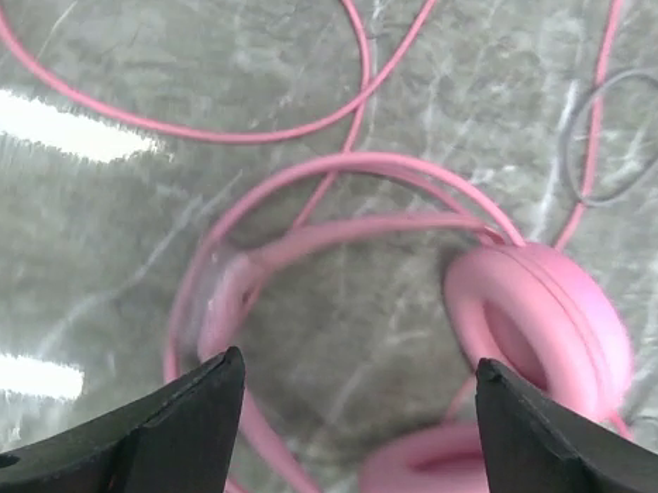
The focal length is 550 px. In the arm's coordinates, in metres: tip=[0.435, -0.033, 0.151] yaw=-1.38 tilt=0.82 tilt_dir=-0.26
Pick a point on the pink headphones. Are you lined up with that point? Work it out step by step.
Pink headphones: pixel (526, 309)
Where the gripper would land if lowered vertically: (254, 294)
Offset right in the picture ≈ 0.103 m
Offset up in the picture ≈ 0.000 m
Picture right, in the arm's axes = (cos(yaw), sin(yaw)) = (cos(-1.38), sin(-1.38)) = (0.190, -0.982)
Picture up, in the arm's axes = (-sin(yaw), cos(yaw)) = (0.982, 0.190)
Move = offset right * picture right + offset up * picture up = 0.103 * (0.190, -0.982) + 0.000 * (0.982, 0.190) = (0.020, -0.101) m
Goal = tip + move = (0.435, -0.033) + (0.020, -0.101) = (0.455, -0.134) m
Length of the move = sqrt(0.020^2 + (-0.101)^2) = 0.103 m
Lined up (within 0.02 m)? 0.103 >= 0.02, so no
